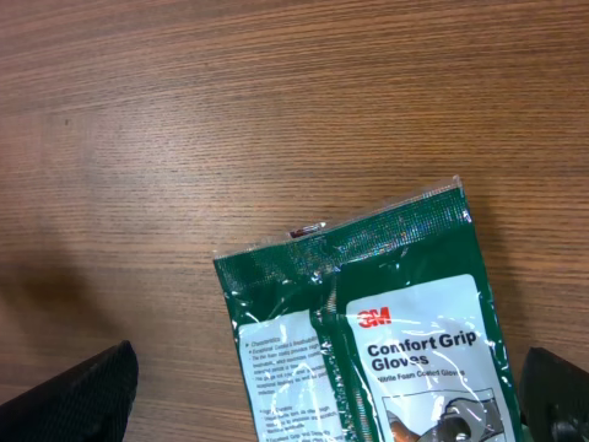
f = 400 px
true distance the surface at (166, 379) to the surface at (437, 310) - 16.7 cm
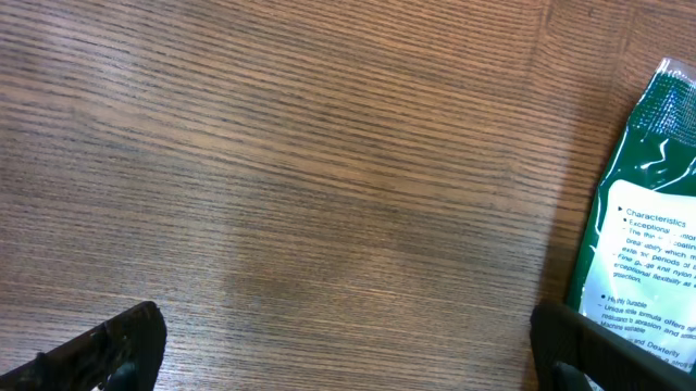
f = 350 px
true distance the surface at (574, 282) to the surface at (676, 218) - 4.6 cm
